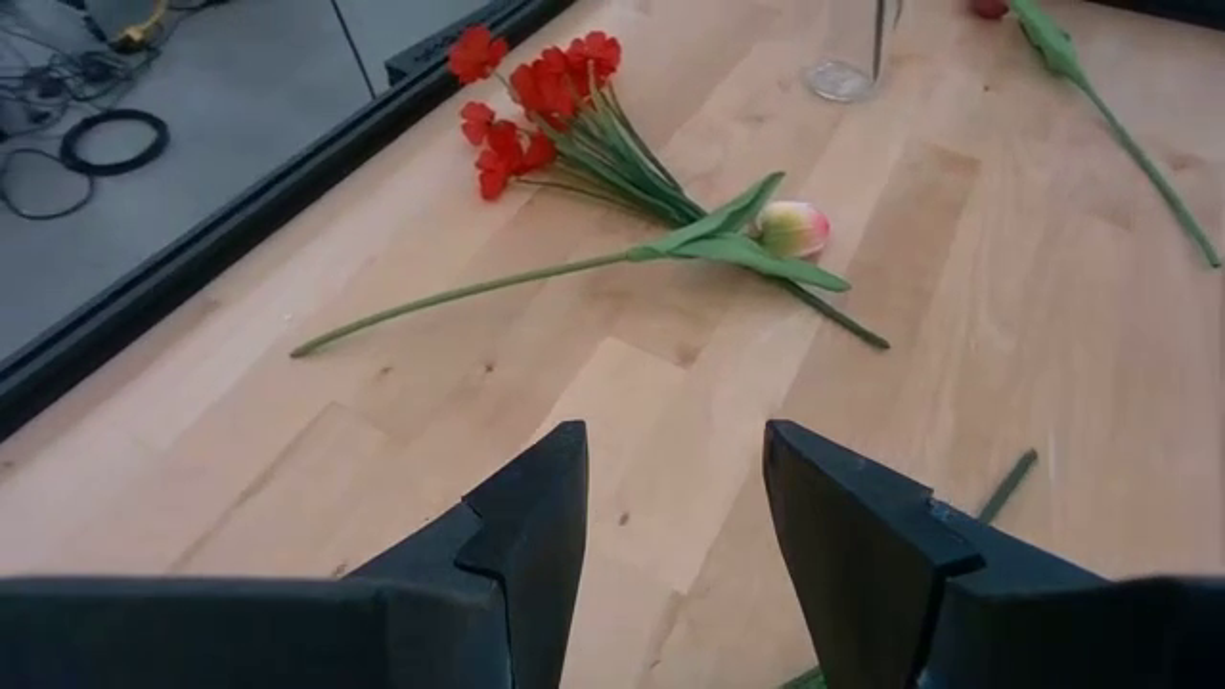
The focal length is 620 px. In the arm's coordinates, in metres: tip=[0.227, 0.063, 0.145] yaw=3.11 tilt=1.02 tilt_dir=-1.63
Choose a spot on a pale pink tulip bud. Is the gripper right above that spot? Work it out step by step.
Pale pink tulip bud: at (795, 230)
Spot straight below the gripper: (630, 658)
Gap right in the image ≈ 0.090 m
Gap up in the image ≈ 0.203 m
Image right, in the arm's axes = (cos(yaw), sin(yaw)) = (cos(3.11), sin(3.11)) = (-1.000, 0.032)
Image up, in the arm's axes = (-sin(yaw), cos(yaw)) = (-0.032, -1.000)
Move = gap right × image right + gap up × image up = 0.090 × (-1.000, 0.032) + 0.203 × (-0.032, -1.000) = (-0.096, -0.200) m
Target = tip + move = (0.227, 0.063) + (-0.096, -0.200) = (0.131, -0.137) m
Length of the move = √((-0.096)² + (-0.200)²) = 0.222 m
Lined up (within 0.02 m)? 0.222 ≥ 0.02, so no
